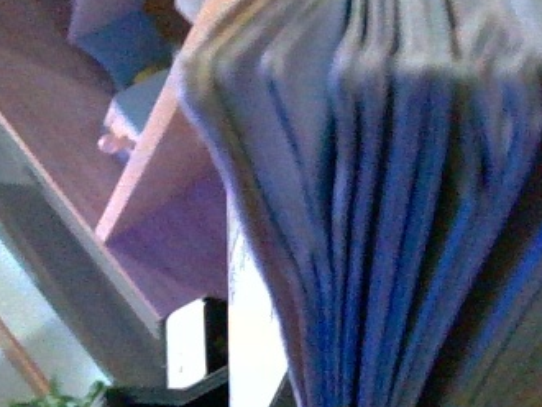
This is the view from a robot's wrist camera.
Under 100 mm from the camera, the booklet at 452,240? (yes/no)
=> Yes
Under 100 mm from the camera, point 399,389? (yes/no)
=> Yes
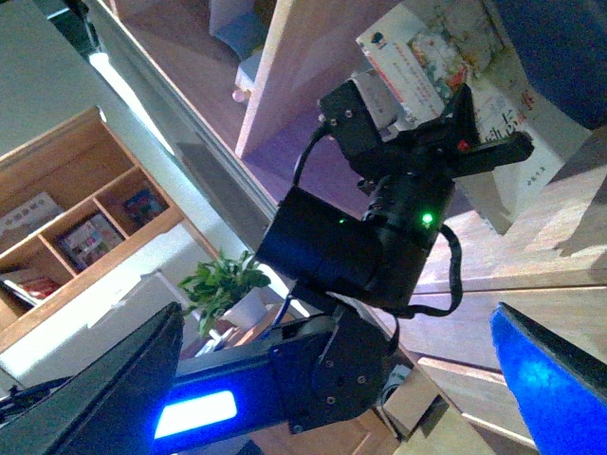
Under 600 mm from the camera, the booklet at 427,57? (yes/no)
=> Yes
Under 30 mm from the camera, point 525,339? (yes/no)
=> No
